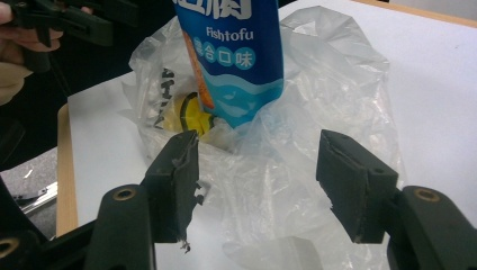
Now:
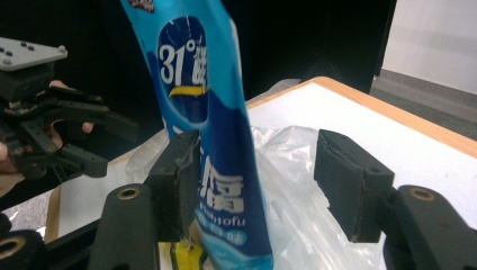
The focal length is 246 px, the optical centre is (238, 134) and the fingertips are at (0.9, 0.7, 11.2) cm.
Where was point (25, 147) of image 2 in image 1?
[29, 3]
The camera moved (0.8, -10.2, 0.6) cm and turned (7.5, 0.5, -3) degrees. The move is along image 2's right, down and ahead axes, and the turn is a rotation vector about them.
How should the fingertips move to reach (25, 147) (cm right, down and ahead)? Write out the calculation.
Same point in image 1: (29, 3)
Lens distortion: small
Corrected for the turn = (29, 3) rotated by (-7.5, -0.5, 3) degrees = (44, 31)
Disparity in y = 31 - 147 = -116 px
Pixels from centre = 31 - 134 = -103 px
Depth = (focal length * move down - pixels from centre * move ahead) / disparity = (246 * (-10.2) - (-103) * 0.6) / (-116) = (-2509.2 - (-61.8)) / (-116) = -2447.4 / (-116) = 21.1 cm
Right of the camera: about -18.5 cm
Down from the camera: about 1.1 cm
Offset = (right, down, depth) - fingertips = (-18.5, 1.1, 21.1) - (0.9, 0.7, 11.2) = (-19.4, 0.4, 9.9) cm
Between the fingers? no
